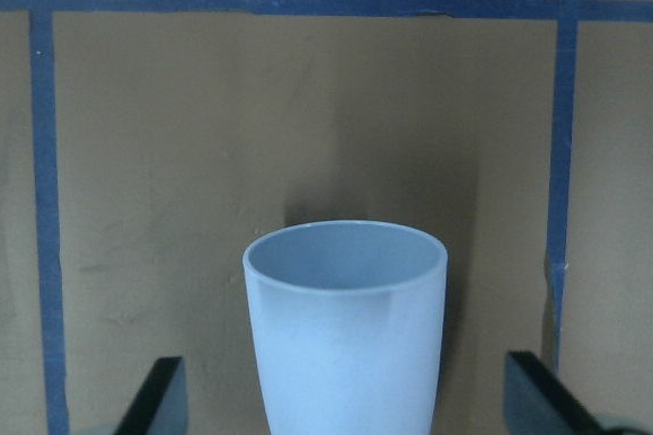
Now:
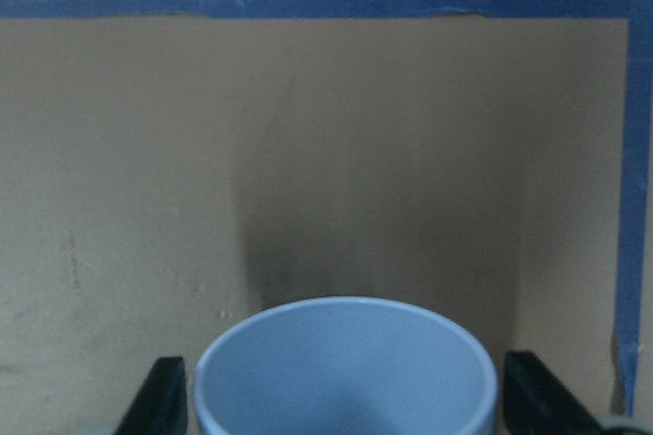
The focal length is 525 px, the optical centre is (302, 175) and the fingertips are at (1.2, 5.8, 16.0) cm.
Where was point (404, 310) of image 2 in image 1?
[388, 227]
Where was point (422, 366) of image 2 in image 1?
[399, 269]
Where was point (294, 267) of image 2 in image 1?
[310, 200]
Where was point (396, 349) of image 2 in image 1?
[382, 256]
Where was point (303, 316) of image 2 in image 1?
[316, 230]
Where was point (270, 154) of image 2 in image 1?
[293, 115]
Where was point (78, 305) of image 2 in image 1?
[151, 222]
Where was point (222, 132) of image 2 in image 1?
[259, 97]
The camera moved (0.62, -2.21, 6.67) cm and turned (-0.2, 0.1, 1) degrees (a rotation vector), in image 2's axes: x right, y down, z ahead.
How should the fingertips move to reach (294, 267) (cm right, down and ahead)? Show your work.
In image 1: (310, 200)
Lens distortion: small
Without the rotation = (310, 200) rotated by (0.2, -0.1, -1) degrees = (310, 198)
Shift in y = 198 - 267 = -69 px
Pixels from centre = 198 - 175 = 23 px
Depth = (focal length * move down - pixels from centre * move ahead) / shift = (525 * (-2.21) - 23 * 6.67) / (-69) = (-1160.25 - 153.41) / (-69) = -1313.66 / (-69) = 19.0 cm
Right of the camera = (x - centre x) * depth / focal length = (294 - 302) * 19.0 / 525 = -0.3 cm
Down from the camera = (y - centre y) * depth / focal length = (267 - 175) * 19.0 / 525 = 3.3 cm
From the fingertips = (right, down, depth) - fingertips = (-0.3, 3.3, 19.0) - (1.2, 5.8, 16.0) = (-1.5, -2.5, 3.0) cm
Would closing now pinch that exact spot? no
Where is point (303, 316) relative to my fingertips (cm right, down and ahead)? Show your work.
In image 1: (316, 230)
Lens distortion: small
Without the rotation = (316, 230) rotated by (0.2, -0.1, -1) degrees = (316, 228)
Shift in y = 228 - 316 = -88 px
Pixels from centre = 228 - 175 = 53 px
Depth = (focal length * move down - pixels from centre * move ahead) / shift = (525 * (-2.21) - 53 * 6.67) / (-88) = (-1160.25 - 353.51) / (-88) = -1513.76 / (-88) = 17.2 cm
Right of the camera = (x - centre x) * depth / focal length = (303 - 302) * 17.2 / 525 = 0.0 cm
Down from the camera = (y - centre y) * depth / focal length = (316 - 175) * 17.2 / 525 = 4.6 cm
From the fingertips = (right, down, depth) - fingertips = (0.0, 4.6, 17.2) - (1.2, 5.8, 16.0) = (-1.2, -1.2, 1.2) cm
Would closing now pinch that exact spot? maybe
